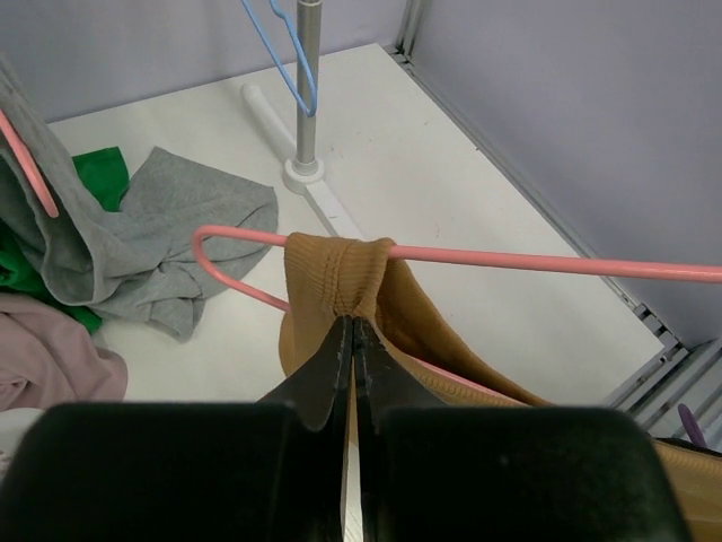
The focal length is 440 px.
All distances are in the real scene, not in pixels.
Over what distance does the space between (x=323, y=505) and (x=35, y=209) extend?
1.245 feet

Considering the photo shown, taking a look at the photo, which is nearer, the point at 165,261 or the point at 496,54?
the point at 165,261

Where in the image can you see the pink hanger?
(542,259)

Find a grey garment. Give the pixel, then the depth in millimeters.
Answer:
(170, 242), 507 millimeters

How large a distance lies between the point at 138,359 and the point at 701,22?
2.361ft

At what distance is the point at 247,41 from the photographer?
0.678 meters

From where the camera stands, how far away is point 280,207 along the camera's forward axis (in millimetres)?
598

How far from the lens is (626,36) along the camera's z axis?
0.549 m

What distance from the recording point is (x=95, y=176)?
549 mm

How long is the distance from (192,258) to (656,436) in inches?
23.23

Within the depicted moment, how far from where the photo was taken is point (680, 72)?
0.519 metres

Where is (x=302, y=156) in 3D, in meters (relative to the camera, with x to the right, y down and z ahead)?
(-0.079, -0.157, 0.580)

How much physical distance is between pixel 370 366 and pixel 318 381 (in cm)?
1.4

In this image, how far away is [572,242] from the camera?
2.253ft

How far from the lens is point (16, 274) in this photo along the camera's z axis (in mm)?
340

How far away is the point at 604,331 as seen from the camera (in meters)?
0.589

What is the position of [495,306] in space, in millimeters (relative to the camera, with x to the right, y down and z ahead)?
(175, 41, 579)

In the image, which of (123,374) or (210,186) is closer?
(123,374)

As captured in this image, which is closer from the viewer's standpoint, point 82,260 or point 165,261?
point 82,260
